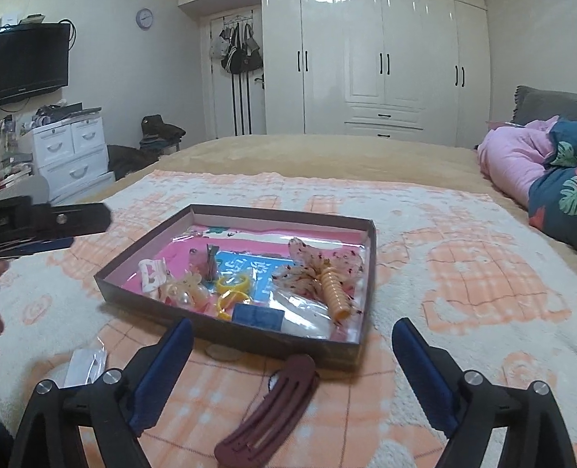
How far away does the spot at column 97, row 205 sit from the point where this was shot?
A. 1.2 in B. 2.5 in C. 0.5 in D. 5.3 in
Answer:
D
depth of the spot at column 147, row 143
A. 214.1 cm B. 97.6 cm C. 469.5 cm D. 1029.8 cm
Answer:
A
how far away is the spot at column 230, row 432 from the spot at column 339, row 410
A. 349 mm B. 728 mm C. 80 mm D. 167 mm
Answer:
C
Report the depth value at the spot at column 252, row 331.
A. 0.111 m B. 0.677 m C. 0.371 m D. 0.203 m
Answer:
D
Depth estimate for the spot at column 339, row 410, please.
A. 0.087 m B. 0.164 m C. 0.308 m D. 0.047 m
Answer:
B
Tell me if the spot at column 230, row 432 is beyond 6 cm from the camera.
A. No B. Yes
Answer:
B
